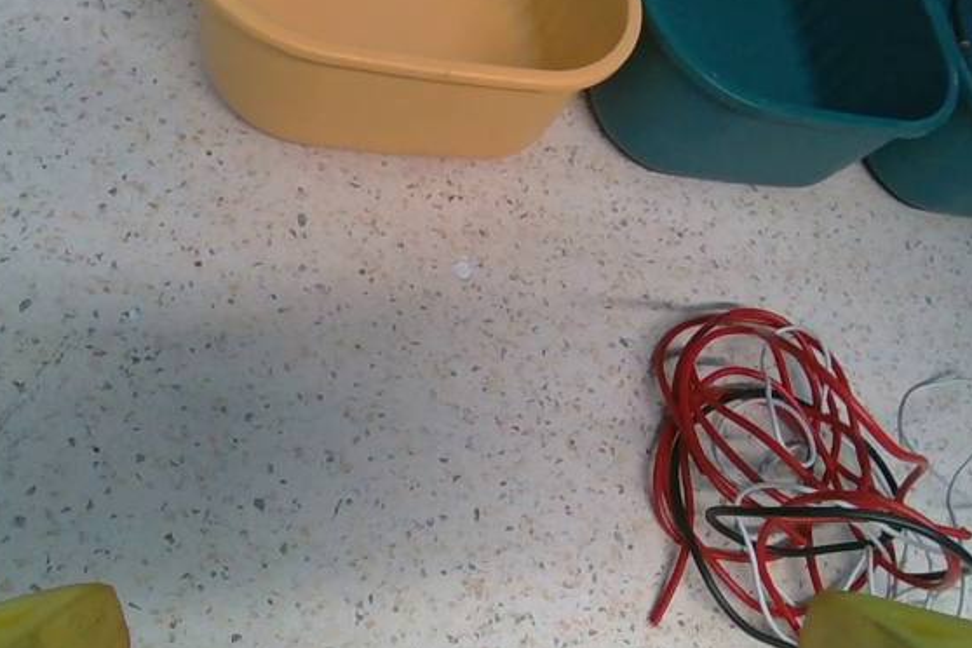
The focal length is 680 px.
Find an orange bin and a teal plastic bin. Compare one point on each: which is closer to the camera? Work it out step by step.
Orange bin: pixel (476, 33), depth ~ 30.3 cm
Teal plastic bin: pixel (774, 72), depth ~ 36.0 cm
Compare the depths: 30.3 < 36.0
Closer to the camera: orange bin
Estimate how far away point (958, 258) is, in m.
0.365
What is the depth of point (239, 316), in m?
0.232
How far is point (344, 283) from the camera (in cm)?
24.8
